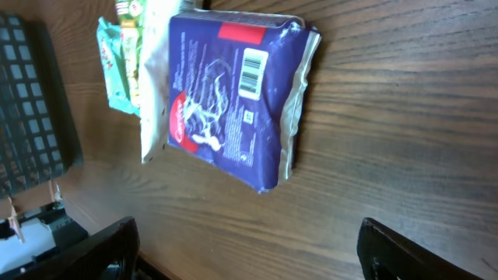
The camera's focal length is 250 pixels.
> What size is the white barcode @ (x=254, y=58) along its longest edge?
Around 1.3 inches, longest side.
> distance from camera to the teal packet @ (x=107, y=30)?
About 13.2 inches.
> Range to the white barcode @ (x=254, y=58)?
The white barcode @ (x=254, y=58) sits about 6.7 inches away.
